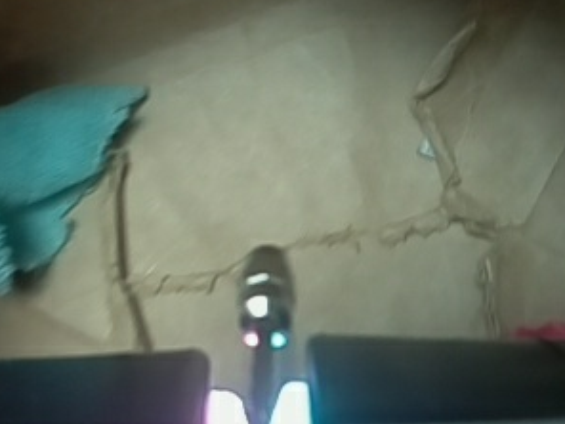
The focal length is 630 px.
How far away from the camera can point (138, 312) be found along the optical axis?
0.619ft

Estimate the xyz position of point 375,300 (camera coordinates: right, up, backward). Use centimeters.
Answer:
(2.7, -2.6, -19.0)

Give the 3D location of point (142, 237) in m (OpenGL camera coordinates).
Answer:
(-0.043, -0.008, -0.191)

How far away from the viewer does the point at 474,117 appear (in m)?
0.189

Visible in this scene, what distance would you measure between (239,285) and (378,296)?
0.136ft

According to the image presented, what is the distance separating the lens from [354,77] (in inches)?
7.55

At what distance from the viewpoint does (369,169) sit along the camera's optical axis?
19.1 cm

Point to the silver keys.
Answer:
(260, 287)

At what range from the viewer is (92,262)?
0.189 meters

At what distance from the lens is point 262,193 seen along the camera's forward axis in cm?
19.2

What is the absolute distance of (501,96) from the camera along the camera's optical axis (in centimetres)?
18.9

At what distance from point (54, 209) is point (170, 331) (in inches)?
2.00

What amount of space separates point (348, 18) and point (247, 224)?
7.0cm

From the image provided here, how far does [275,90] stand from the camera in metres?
0.193

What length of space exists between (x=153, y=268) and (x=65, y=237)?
0.094 feet
